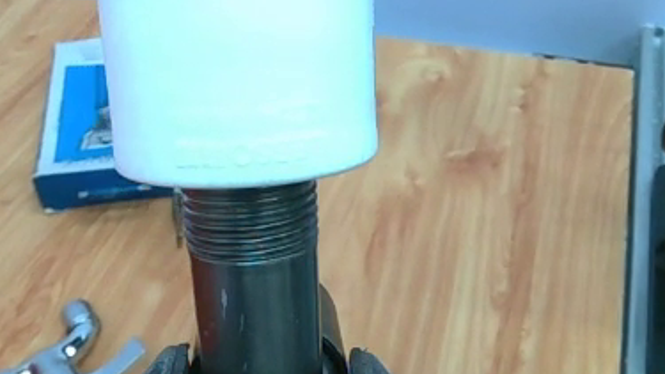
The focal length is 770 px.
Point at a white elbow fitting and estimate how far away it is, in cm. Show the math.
Pixel: (238, 39)
Edge pixels: (100, 17), (373, 14)
Apparent size = √((373 − 100)² + (17 − 14)²) = 273 px
Actual size ≈ 3.4 cm
Distance = focal length × actual size / apparent size = 770 × 3.4 / 273 = 9.6 cm
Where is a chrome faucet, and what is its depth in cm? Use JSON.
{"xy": [63, 362], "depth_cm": 44.6}
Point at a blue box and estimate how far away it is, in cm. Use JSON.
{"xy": [80, 128], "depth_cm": 58.7}
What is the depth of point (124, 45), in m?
0.09
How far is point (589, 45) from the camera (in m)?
0.72
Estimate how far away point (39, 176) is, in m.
0.55
